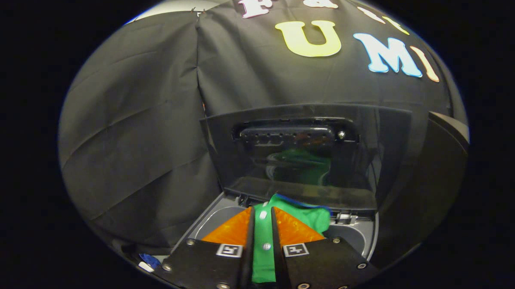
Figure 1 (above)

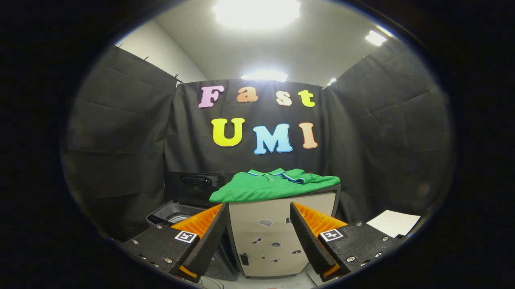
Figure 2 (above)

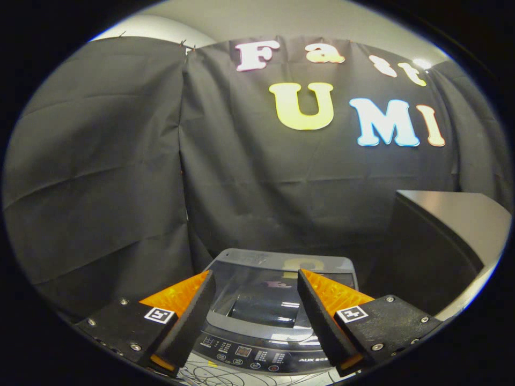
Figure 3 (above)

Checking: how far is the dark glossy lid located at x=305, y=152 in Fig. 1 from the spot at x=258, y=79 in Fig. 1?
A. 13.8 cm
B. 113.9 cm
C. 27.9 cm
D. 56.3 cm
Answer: D. 56.3 cm
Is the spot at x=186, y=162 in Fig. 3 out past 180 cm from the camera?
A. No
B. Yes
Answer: A. No
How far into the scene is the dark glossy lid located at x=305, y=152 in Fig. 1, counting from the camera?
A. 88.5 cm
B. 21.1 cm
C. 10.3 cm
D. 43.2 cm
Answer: B. 21.1 cm
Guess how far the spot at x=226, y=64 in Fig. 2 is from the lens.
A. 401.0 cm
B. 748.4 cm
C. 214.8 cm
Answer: C. 214.8 cm
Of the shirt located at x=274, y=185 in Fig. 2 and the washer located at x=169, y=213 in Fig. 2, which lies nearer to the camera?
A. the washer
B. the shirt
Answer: B. the shirt
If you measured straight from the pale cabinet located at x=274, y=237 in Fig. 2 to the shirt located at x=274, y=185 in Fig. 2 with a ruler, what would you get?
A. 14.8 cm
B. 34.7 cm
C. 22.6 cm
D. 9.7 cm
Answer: C. 22.6 cm
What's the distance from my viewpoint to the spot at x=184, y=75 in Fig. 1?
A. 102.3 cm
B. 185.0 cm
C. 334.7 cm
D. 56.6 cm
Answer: D. 56.6 cm
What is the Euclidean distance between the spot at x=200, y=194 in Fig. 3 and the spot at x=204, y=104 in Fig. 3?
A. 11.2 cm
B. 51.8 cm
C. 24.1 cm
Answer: B. 51.8 cm
